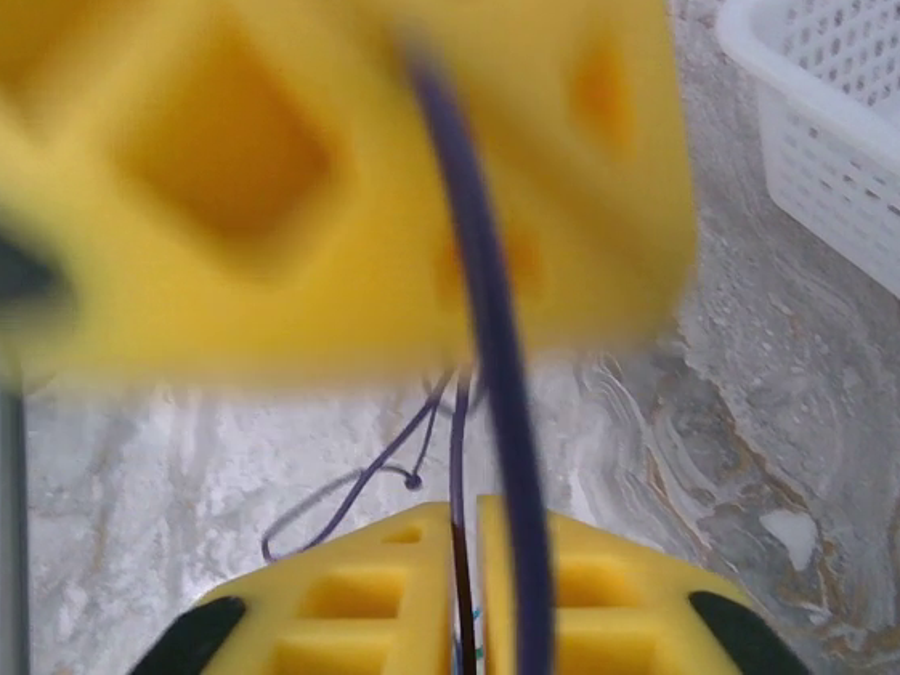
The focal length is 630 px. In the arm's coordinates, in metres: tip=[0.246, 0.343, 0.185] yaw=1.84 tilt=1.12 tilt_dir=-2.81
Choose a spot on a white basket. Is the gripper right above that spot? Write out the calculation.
White basket: at (851, 34)
Going straight down, the gripper lands at: (466, 528)
Error right in the picture: about 0.179 m
Error up in the picture: about 0.251 m
Picture right, in the arm's axes = (cos(yaw), sin(yaw)) = (cos(1.84), sin(1.84)) = (-0.266, 0.964)
Picture up, in the arm's axes = (-sin(yaw), cos(yaw)) = (-0.964, -0.266)
Move = error right * picture right + error up * picture up = 0.179 * (-0.266, 0.964) + 0.251 * (-0.964, -0.266) = (-0.290, 0.106) m
New position = tip + move = (0.246, 0.343) + (-0.290, 0.106) = (-0.044, 0.449) m
Distance to move = sqrt((-0.290)^2 + 0.106^2) = 0.309 m
Lined up (within 0.02 m)? 0.309 >= 0.02, so no
